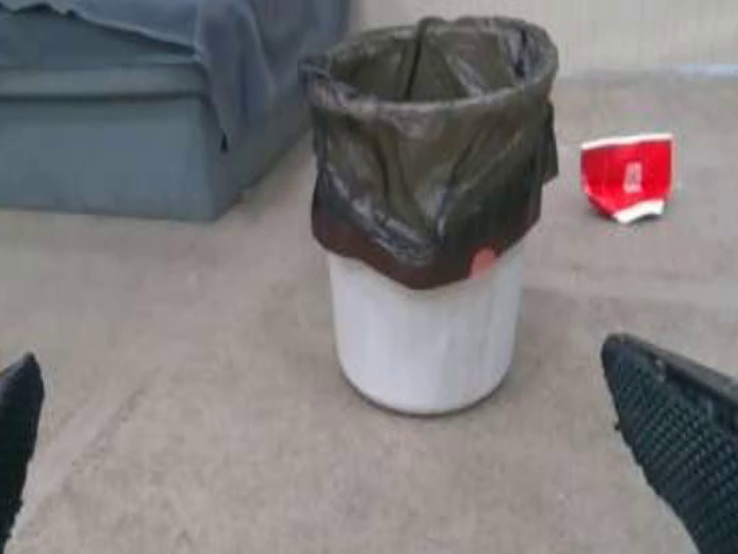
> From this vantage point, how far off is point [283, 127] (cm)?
128.6 centimetres.
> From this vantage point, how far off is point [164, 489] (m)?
0.559 metres.
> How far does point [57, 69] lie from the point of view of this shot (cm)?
103.1 centimetres.
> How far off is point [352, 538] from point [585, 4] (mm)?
1317 millimetres.
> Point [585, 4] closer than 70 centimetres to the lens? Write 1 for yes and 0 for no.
0
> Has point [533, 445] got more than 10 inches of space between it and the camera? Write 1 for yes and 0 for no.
1
